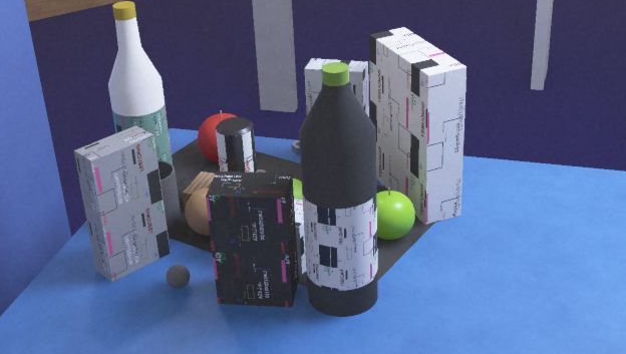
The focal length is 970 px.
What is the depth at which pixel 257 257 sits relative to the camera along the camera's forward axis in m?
1.18

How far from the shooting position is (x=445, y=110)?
1284 mm

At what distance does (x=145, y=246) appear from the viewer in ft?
4.23

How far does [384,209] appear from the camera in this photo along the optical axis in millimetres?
1296

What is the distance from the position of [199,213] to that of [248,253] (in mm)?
170

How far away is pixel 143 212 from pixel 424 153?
0.38 metres

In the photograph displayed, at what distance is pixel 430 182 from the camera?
132.8 cm

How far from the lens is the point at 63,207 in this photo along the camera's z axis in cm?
182.9

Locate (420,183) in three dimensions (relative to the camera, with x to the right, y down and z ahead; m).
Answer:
(0.148, 0.008, 1.341)

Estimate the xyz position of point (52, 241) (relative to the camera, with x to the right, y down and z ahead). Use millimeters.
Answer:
(-488, 120, 1802)

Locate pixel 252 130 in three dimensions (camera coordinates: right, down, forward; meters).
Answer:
(-0.085, -0.065, 1.358)

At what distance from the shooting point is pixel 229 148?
135.2 centimetres

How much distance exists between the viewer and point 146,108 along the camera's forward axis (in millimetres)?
1360

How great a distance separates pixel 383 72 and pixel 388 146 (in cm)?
11.2

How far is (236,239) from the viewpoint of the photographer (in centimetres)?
116.7

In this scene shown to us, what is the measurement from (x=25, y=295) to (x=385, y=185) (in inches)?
21.34

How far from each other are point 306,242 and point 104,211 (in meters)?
0.26
